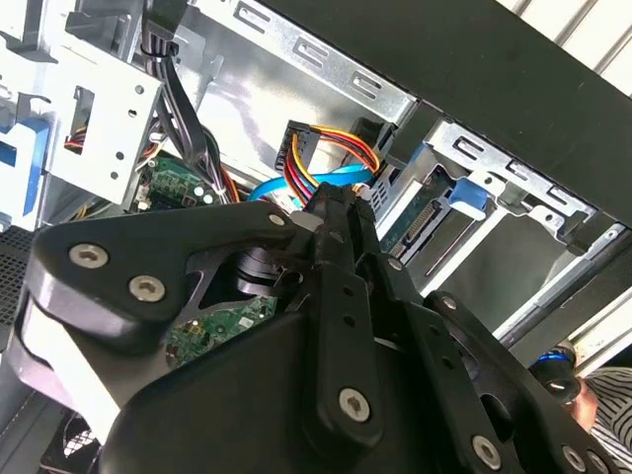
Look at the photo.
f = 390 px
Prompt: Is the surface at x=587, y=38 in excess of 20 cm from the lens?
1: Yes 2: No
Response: 1

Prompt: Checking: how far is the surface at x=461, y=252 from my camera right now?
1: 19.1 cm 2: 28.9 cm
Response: 1

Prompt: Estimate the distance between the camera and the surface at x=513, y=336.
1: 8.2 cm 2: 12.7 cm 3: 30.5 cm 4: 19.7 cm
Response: 4

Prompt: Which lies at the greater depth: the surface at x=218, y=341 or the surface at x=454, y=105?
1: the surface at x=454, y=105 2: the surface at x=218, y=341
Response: 2

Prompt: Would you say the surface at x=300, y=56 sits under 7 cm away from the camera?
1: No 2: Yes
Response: 1

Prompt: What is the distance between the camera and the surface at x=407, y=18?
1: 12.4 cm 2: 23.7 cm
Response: 1

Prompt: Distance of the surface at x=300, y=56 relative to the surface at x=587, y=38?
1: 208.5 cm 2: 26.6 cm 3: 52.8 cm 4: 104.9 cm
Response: 2

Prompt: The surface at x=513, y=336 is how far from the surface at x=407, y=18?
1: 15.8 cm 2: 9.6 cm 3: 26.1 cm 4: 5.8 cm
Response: 1

